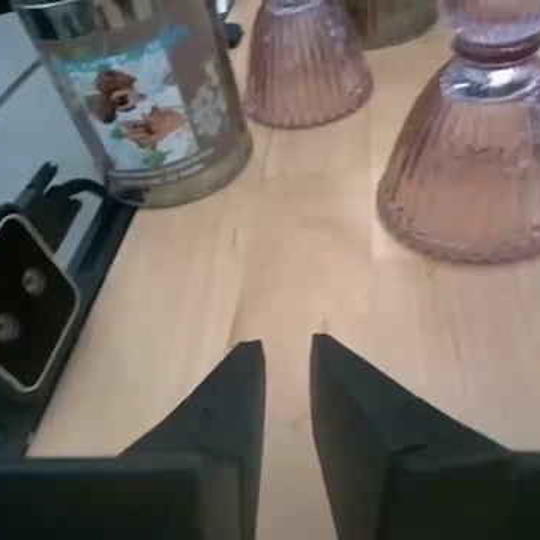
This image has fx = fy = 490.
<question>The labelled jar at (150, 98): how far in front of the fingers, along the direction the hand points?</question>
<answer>104 millimetres.</answer>
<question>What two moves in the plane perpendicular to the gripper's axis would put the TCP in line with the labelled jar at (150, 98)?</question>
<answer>46 millimetres left, then 52 millimetres up.</answer>
